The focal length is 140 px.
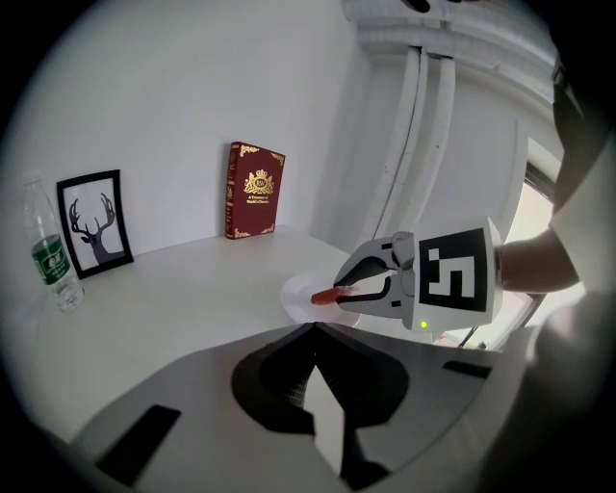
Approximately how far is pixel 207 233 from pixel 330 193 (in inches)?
27.34

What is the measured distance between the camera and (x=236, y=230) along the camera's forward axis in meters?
0.400

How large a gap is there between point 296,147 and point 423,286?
596 millimetres

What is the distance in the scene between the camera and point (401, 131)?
0.522 meters

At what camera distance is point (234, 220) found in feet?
1.262

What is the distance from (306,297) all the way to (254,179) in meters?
0.347

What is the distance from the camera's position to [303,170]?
58.3 cm

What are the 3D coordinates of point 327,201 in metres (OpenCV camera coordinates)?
(0.114, -0.283, 0.856)

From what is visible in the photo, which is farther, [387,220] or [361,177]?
[361,177]

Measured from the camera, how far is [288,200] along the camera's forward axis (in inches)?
23.31

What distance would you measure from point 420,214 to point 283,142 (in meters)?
0.683

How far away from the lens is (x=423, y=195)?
1.849 ft

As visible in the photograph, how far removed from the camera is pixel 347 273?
20.1 cm

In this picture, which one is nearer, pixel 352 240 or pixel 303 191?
pixel 303 191

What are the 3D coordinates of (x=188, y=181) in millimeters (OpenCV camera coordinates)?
(-292, -161, 273)

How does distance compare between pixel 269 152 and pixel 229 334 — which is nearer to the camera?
pixel 229 334

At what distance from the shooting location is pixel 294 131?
0.447 meters

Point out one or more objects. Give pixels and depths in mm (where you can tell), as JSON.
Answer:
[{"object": "clear water bottle", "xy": [50, 258]}, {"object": "dark red book", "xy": [253, 190], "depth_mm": 392}]
